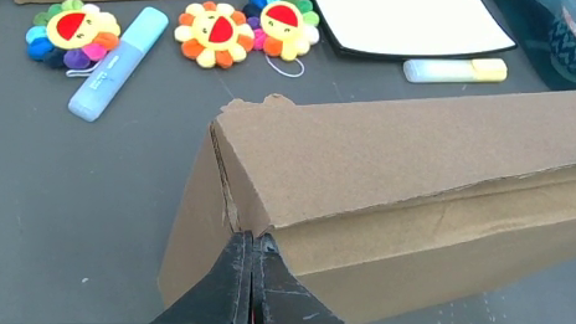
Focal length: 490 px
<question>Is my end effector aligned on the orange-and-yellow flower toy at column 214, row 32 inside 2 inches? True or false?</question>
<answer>False</answer>
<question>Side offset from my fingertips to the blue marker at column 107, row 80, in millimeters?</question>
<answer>Something like 111 millimeters left.</answer>
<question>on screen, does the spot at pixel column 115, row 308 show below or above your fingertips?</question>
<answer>In the picture, the spot at pixel column 115, row 308 is below the fingertips.</answer>
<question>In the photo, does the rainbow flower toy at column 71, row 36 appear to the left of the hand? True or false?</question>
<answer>True</answer>
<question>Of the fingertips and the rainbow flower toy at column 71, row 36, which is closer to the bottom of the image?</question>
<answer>The fingertips are nearer the bottom of the image than the rainbow flower toy at column 71, row 36.</answer>
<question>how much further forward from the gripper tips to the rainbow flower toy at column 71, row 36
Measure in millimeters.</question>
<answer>The rainbow flower toy at column 71, row 36: 242 millimeters.</answer>
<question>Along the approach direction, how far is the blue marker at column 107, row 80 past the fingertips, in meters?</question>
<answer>Roughly 0.212 meters ahead of the tips.</answer>
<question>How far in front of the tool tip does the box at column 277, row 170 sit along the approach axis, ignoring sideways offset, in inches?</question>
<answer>Estimated 0.9 inches.</answer>
